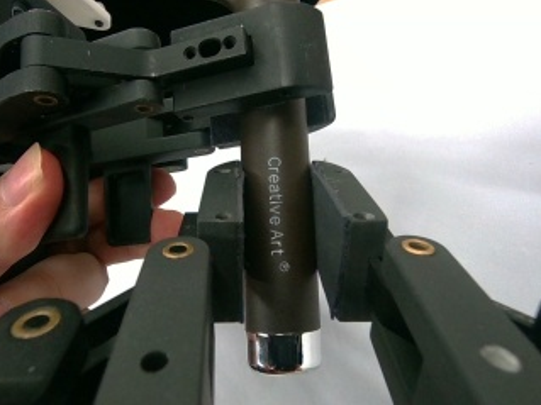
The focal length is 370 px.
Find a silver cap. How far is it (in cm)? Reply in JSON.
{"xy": [284, 353], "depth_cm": 8.5}
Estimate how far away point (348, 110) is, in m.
0.264
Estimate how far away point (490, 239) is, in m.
0.152
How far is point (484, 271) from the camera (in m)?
0.146
